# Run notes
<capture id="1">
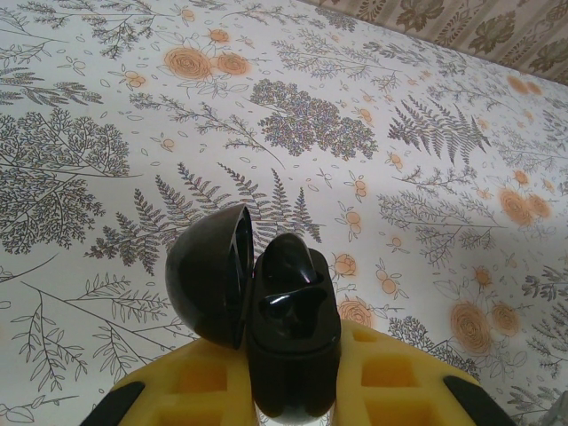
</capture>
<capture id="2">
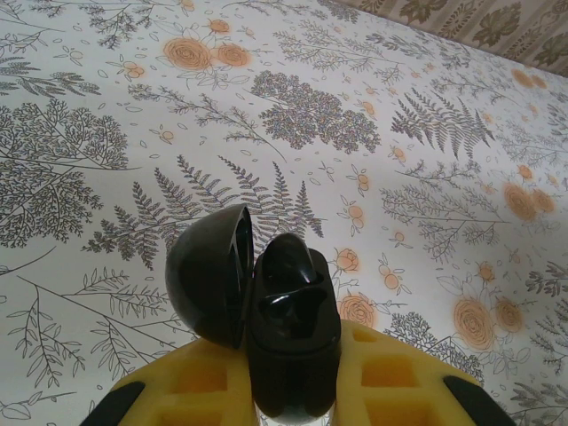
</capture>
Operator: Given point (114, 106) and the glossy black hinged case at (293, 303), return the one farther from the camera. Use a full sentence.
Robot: For point (114, 106) versus the glossy black hinged case at (293, 303), the deeper object is point (114, 106).
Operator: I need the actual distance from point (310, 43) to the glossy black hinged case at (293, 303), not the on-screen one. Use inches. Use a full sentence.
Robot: A straight line from point (310, 43) to the glossy black hinged case at (293, 303) would be 14.2 inches long.
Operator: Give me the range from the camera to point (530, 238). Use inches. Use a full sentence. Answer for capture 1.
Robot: The camera sees point (530, 238) at a depth of 14.1 inches.
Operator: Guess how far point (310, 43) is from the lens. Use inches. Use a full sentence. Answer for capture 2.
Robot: Point (310, 43) appears at a camera distance of 14.7 inches.
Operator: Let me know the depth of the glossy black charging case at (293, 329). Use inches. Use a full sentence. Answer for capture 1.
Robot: The picture puts the glossy black charging case at (293, 329) at a depth of 2.9 inches.
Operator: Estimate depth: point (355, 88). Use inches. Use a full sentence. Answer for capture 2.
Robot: Along the camera's viewing axis, point (355, 88) is 14.3 inches out.
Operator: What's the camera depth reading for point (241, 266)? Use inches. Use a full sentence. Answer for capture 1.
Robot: The z-distance from the camera to point (241, 266) is 3.3 inches.
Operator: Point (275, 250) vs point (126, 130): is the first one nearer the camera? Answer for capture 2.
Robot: Yes.
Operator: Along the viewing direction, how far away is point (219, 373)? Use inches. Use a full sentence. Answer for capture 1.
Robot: From the lens, point (219, 373) is about 2.9 inches away.
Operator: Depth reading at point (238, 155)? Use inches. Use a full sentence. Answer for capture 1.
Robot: The camera sees point (238, 155) at a depth of 10.9 inches.
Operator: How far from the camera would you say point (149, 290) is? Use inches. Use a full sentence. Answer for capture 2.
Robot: The camera is separated from point (149, 290) by 7.9 inches.
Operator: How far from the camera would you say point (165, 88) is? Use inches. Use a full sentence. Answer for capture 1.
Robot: The camera is separated from point (165, 88) by 11.2 inches.
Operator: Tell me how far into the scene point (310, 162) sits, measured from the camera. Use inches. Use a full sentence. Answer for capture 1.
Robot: In camera coordinates, point (310, 162) has a depth of 11.8 inches.
